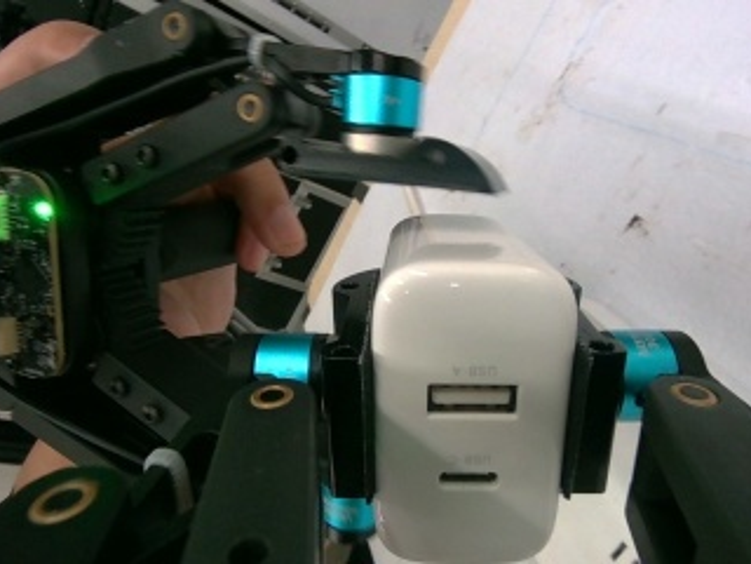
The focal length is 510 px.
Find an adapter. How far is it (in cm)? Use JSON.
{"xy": [477, 311], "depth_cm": 7.6}
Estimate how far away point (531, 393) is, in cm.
7.9
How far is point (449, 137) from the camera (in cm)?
41.0
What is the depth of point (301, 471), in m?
0.057
